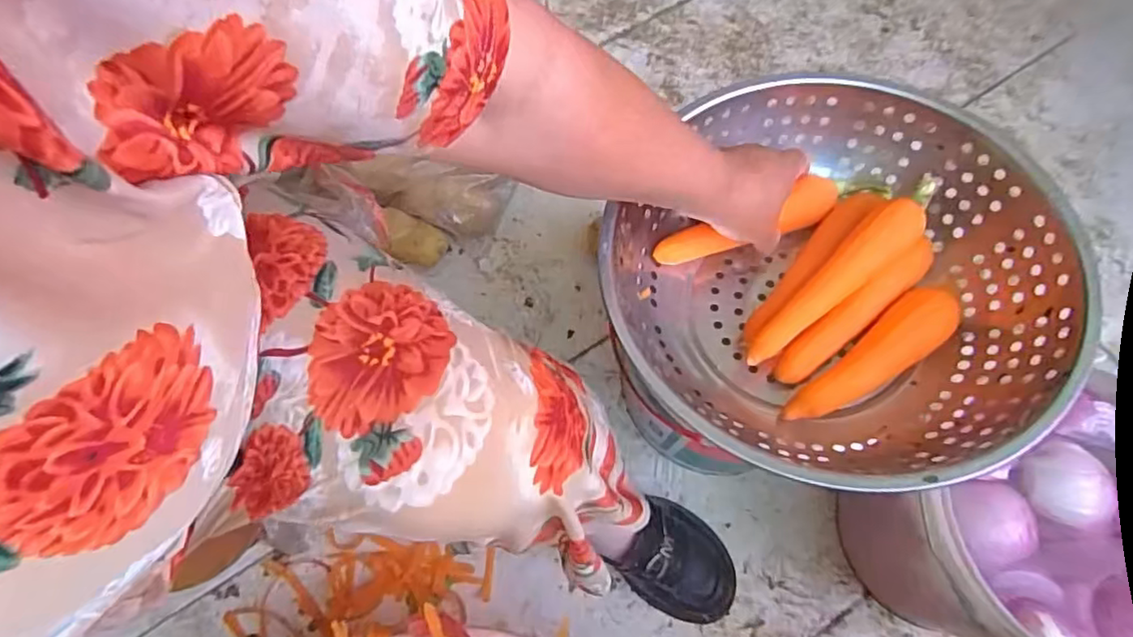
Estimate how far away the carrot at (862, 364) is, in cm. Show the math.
Edge pixels: (799, 419), (944, 289)
Actual size ≈ 15.2 cm
Apparent size = √((944 - 799)² + (419 - 289)²) = 195 px
Focal length ≈ 620 px
Depth = focal length · actual size / apparent size = 620 · 15.2 / 195 = 48.3 cm
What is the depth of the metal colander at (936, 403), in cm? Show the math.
Edge pixels: (601, 282), (1100, 282)
Actual size ≈ 39.3 cm
Apparent size = 1100 - 601 = 499 px
Depth = focal length · actual size / apparent size = 620 · 39.3 / 499 = 48.8 cm
